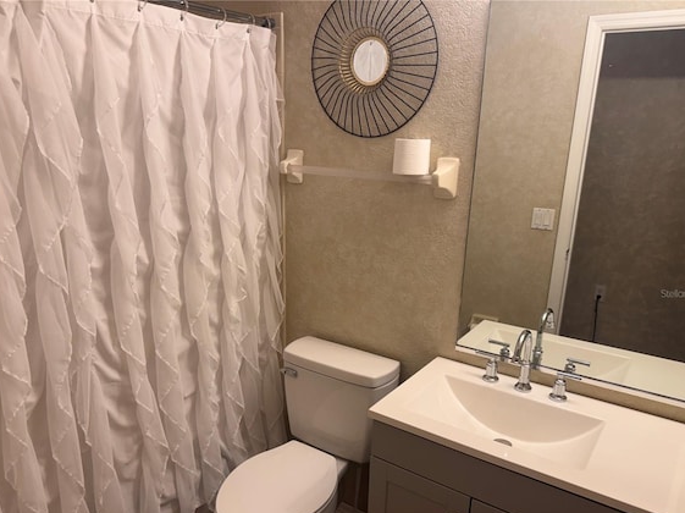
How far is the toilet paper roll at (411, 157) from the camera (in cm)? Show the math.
Edge pixels: (393, 157), (430, 157)
Actual span: about 11.7 cm
Apparent span = 430 - 393 = 37 px
Focal length: about 540 px
Depth = focal length * actual span / apparent span = 540 * 11.7 / 37 = 170.8 cm
